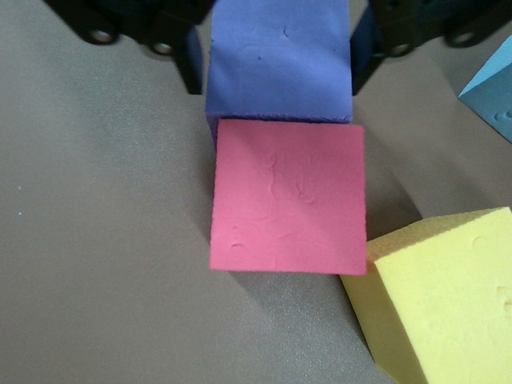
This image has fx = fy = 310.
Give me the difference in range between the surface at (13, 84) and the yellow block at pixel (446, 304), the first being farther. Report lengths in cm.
around 7.2 cm
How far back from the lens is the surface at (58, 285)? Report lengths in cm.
around 16.7 cm
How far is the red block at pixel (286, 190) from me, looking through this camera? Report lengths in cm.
around 11.9 cm
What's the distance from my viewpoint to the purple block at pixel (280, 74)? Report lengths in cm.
around 12.8 cm
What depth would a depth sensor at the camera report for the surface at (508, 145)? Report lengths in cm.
around 19.1 cm
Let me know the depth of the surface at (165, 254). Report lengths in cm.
around 17.2 cm
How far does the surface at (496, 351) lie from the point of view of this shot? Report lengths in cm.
around 11.2 cm
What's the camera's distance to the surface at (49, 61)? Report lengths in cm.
around 19.0 cm
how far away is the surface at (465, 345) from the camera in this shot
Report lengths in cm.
around 11.2 cm
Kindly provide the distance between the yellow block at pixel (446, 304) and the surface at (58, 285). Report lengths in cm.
around 18.6 cm
